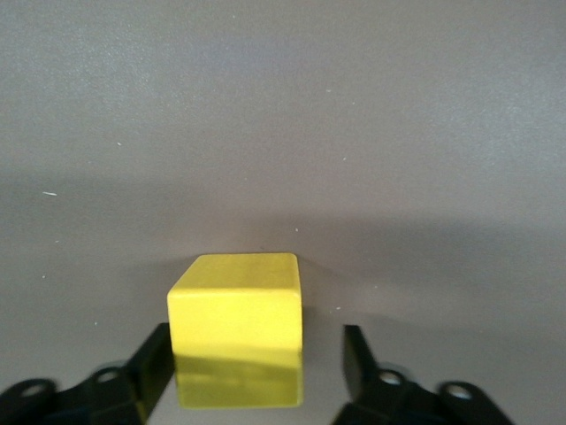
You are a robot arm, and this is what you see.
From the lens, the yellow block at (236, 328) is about 12 centimeters away.
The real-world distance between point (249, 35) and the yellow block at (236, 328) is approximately 13 centimeters.
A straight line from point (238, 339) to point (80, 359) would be 11 centimeters long.
